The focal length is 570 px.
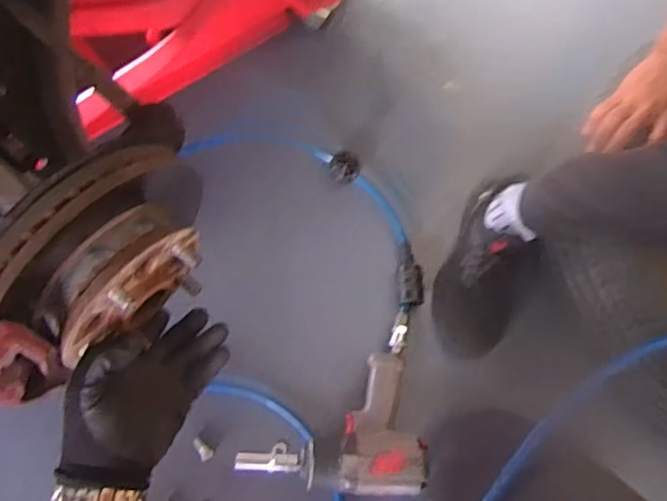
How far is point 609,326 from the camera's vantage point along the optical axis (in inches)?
27.98

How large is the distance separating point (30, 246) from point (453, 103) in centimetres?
79.6

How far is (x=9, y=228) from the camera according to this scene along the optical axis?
376mm

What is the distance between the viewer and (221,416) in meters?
0.799

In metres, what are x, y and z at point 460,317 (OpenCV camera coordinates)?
(0.183, 0.096, 0.822)

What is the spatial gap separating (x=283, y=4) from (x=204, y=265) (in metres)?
0.462

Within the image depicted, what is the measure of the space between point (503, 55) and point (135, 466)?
0.905 metres

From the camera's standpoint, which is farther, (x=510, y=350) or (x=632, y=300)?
(x=510, y=350)

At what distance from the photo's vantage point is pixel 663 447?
0.821 m

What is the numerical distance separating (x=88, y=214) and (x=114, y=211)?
3.1 centimetres

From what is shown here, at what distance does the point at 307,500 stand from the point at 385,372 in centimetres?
20.2

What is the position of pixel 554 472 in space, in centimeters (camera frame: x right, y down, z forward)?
(22.2, 22.3, 57.8)

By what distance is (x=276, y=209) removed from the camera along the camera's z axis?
86.6 centimetres

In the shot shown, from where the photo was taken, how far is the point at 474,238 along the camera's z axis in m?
0.845

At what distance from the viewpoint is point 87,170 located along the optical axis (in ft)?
1.312

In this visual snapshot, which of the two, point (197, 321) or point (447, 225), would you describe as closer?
point (197, 321)

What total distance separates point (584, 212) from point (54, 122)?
0.569 m

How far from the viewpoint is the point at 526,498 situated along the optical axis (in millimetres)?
584

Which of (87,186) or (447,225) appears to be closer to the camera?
(87,186)

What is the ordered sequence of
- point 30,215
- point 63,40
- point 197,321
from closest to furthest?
point 30,215, point 197,321, point 63,40

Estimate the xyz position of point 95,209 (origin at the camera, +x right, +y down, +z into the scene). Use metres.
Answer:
(-0.173, -0.029, 0.410)

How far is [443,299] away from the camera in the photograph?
0.848 m

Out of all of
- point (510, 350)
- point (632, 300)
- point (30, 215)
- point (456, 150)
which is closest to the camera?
point (30, 215)
